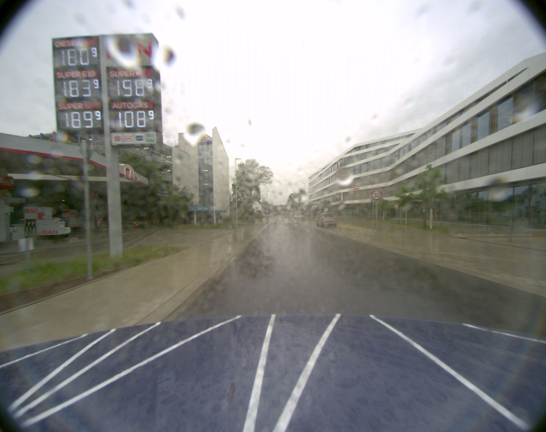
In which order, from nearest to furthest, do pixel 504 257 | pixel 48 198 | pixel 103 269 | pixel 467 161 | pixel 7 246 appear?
1. pixel 103 269
2. pixel 504 257
3. pixel 7 246
4. pixel 467 161
5. pixel 48 198

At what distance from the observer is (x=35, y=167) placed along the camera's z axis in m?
11.4

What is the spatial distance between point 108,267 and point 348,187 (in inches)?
2811

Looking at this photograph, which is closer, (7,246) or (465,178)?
(7,246)

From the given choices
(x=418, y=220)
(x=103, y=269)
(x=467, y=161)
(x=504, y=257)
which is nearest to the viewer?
(x=103, y=269)

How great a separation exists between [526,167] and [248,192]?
4062 centimetres

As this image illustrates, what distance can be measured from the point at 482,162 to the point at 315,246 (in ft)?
84.2

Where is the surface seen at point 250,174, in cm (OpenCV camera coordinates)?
(-546, -1018, 4515)

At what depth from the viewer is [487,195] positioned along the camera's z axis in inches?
856

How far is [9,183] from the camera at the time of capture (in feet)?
37.3

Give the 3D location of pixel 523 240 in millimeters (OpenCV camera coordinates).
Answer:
(14877, 1305, 11414)

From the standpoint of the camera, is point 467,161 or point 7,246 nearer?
point 7,246

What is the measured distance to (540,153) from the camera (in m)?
15.9

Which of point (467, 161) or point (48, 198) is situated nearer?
point (467, 161)

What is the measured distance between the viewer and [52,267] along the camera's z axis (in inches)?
187

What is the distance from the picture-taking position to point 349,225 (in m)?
26.0

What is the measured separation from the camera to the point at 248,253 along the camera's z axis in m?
8.55

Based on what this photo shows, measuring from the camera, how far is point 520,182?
17.1 meters

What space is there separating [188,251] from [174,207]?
20.1 m

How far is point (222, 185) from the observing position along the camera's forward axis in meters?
46.4

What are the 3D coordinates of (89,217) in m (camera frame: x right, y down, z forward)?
(-19.95, -0.06, 20.71)

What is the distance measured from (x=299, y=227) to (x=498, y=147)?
45647 millimetres

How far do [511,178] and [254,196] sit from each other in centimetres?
3951
